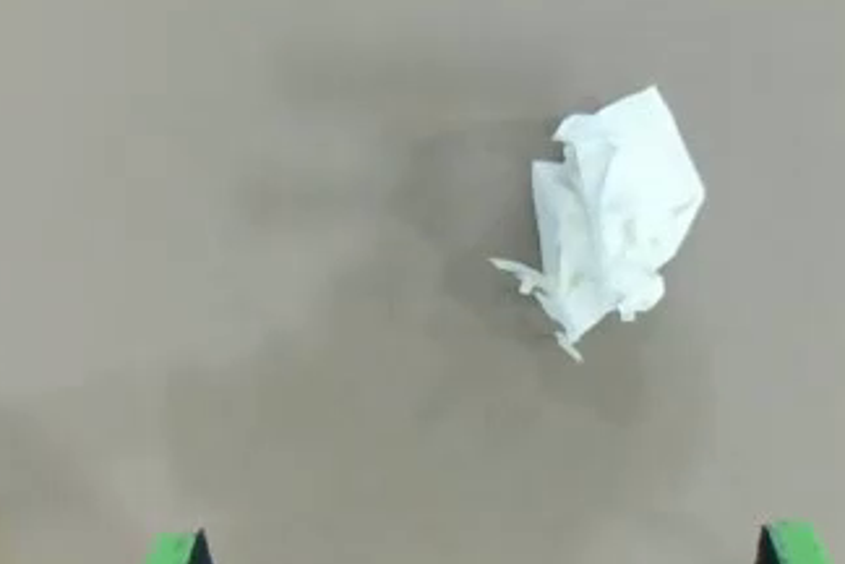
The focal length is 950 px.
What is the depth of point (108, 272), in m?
0.258
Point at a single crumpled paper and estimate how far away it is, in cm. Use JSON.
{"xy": [606, 223], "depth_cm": 23.2}
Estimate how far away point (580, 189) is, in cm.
23.7
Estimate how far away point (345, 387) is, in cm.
26.7
